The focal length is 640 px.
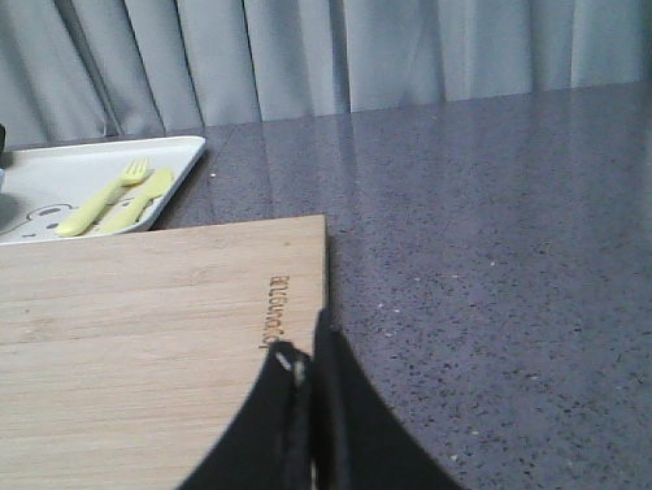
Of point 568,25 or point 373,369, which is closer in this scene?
point 373,369

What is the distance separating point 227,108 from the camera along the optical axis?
76.4 cm

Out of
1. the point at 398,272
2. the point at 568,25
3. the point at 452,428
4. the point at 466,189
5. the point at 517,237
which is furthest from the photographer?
the point at 568,25

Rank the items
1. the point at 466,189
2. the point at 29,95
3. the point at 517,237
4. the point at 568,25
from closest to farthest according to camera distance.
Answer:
the point at 517,237, the point at 466,189, the point at 568,25, the point at 29,95

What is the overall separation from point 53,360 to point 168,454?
94 millimetres

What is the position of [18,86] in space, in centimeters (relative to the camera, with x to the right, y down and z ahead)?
(-37.2, -19.2, 75.6)

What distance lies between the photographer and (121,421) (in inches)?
9.70

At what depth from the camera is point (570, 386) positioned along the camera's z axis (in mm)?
268

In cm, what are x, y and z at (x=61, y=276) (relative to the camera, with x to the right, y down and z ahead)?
(-15.5, 1.8, 37.3)

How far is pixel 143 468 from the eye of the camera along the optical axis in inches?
8.79

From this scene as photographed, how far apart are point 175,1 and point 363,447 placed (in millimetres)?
736

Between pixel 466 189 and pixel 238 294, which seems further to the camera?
pixel 466 189

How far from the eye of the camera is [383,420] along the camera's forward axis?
0.282 feet

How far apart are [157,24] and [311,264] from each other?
0.49 meters

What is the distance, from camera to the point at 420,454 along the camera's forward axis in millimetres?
78

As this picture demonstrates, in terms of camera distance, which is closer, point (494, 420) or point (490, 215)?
point (494, 420)

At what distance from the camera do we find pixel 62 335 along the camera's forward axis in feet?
1.02

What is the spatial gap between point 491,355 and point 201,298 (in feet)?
0.47

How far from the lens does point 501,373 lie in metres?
0.28

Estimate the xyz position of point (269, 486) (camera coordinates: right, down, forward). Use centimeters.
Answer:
(-0.6, 2.6, 7.1)

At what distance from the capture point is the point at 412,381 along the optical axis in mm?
279

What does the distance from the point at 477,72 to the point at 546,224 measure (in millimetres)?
357

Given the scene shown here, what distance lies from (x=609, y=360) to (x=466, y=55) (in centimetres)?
50.3
